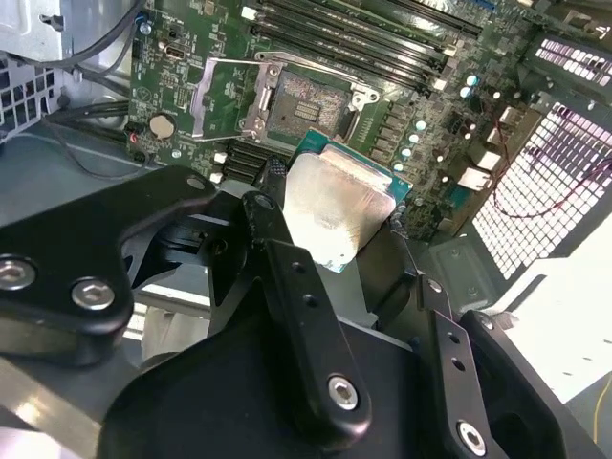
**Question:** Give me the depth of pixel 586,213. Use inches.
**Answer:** about 8.5 inches

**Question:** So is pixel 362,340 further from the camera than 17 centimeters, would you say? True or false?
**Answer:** false

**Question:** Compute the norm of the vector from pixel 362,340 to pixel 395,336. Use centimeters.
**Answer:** about 2.6 centimeters

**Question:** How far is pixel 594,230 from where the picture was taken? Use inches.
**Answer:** about 8.0 inches

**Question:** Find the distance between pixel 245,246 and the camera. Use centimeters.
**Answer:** about 10.1 centimeters

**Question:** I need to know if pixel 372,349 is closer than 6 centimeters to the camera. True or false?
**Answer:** false

